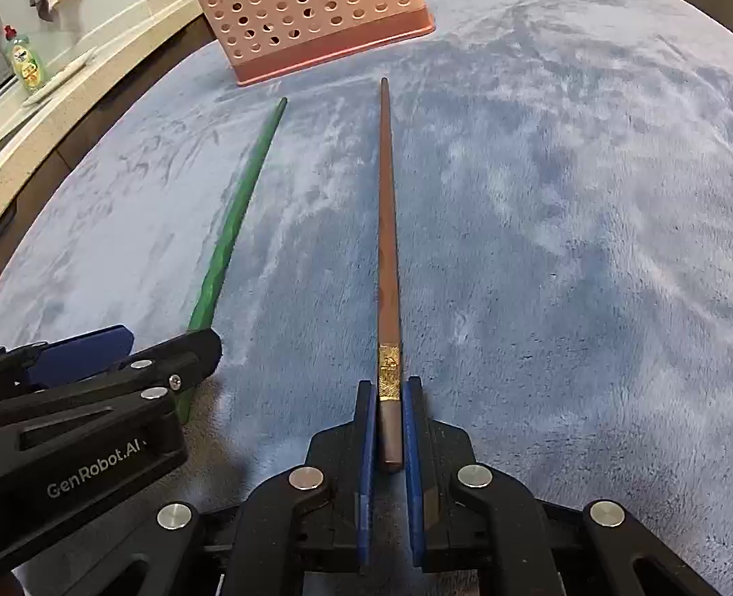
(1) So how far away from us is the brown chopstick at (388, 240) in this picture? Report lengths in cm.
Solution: 16.2 centimetres
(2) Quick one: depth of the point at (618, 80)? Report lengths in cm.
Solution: 19.1 centimetres
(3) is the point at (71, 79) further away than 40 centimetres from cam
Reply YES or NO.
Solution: YES
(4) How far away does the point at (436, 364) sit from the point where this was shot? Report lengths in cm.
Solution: 12.9 centimetres
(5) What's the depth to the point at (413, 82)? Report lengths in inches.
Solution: 9.7 inches
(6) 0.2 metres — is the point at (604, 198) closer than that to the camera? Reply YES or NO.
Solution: YES
